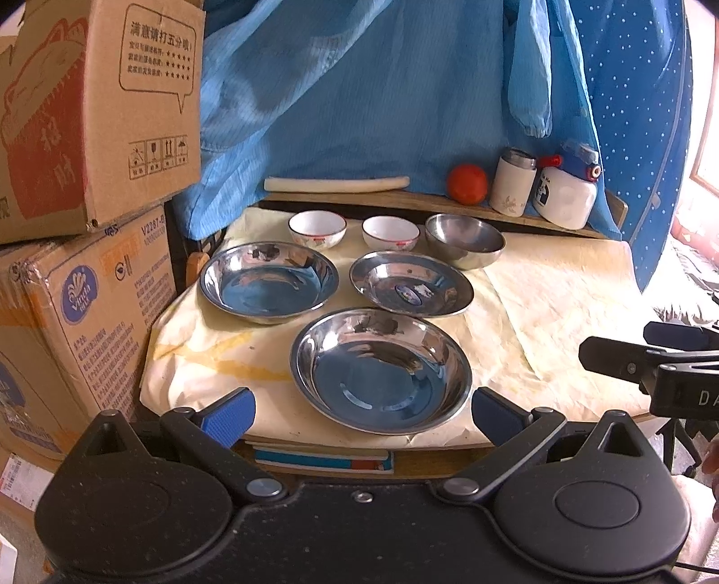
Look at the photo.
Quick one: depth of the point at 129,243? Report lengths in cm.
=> That's 25.2 centimeters.
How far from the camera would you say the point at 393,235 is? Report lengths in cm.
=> Its depth is about 53.6 centimeters.
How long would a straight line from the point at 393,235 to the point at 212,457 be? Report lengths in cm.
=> About 50.0 centimeters.
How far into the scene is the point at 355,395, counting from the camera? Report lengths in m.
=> 0.305 meters.
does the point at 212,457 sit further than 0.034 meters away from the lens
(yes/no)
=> Yes.
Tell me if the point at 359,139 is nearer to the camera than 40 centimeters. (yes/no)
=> No.
